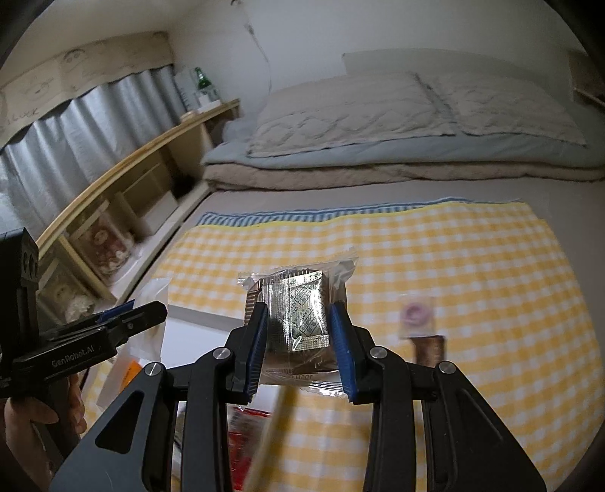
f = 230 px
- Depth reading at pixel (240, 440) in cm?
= 20.7
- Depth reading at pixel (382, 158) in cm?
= 60.1
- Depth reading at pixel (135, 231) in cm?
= 66.6
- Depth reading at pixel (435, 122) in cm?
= 55.0
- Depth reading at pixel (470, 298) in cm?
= 28.7
